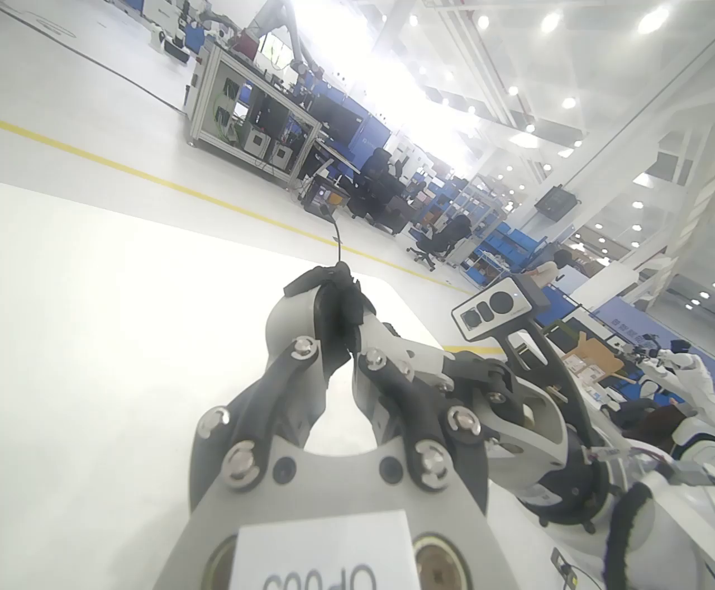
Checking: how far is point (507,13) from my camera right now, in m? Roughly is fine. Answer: I'd estimate 5.1 meters.
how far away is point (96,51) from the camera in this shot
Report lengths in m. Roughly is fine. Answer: Its depth is about 3.1 meters.
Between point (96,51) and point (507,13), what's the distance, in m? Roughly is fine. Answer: Straight line: 7.3 meters.
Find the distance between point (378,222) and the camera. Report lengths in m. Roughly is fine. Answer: About 4.6 meters.
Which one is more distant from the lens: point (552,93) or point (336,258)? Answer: Point (552,93) is the more distant one.
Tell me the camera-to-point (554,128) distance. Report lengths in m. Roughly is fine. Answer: That's 6.2 meters.
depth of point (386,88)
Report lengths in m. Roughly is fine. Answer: Close to 6.2 meters.
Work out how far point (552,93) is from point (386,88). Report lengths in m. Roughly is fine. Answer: My estimate is 3.8 meters.
